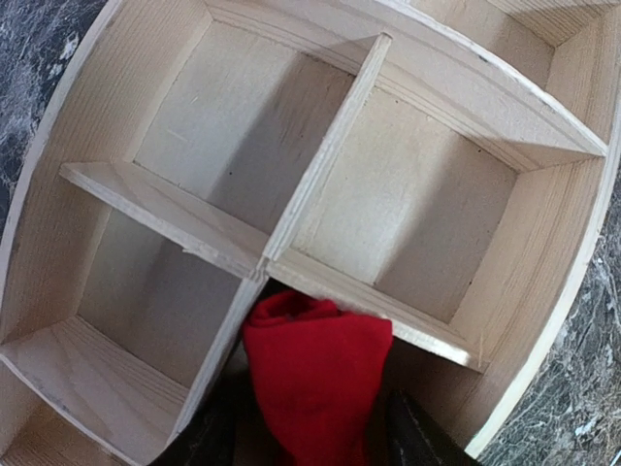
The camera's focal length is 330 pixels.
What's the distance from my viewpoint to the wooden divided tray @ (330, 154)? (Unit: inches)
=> Its depth is about 3.3 in.
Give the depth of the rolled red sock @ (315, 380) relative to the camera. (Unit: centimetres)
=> Roughly 7.3 cm from the viewpoint.
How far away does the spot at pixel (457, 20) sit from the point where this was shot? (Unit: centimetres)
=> Somewhere near 11.6 cm.
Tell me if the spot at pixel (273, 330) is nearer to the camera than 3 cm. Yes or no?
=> No
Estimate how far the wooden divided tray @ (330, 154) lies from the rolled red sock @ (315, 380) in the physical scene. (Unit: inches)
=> My estimate is 2.2 in.
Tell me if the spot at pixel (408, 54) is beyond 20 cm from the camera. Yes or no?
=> No
